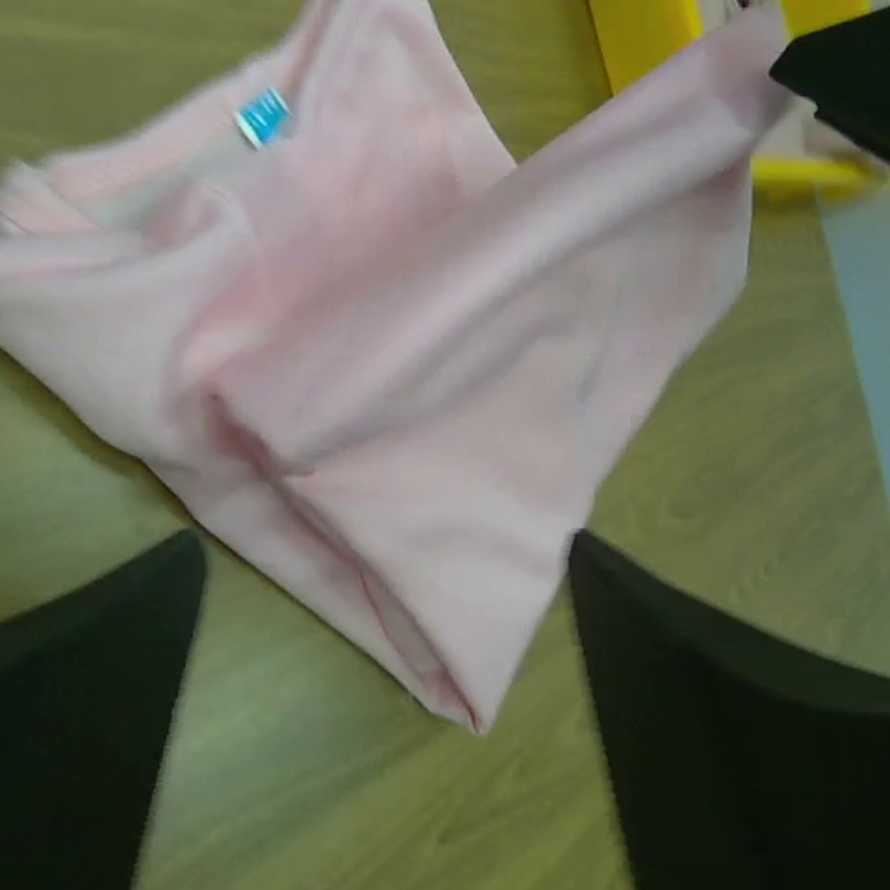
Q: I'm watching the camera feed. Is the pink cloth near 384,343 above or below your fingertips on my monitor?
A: above
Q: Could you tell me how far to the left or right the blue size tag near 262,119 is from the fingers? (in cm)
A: 4.8 centimeters to the left
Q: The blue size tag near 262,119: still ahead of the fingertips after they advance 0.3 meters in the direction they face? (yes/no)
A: no
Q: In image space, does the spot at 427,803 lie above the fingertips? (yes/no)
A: no
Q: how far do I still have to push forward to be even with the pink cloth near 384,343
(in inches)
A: about 3.5 inches
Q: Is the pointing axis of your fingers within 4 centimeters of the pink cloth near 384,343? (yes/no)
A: yes
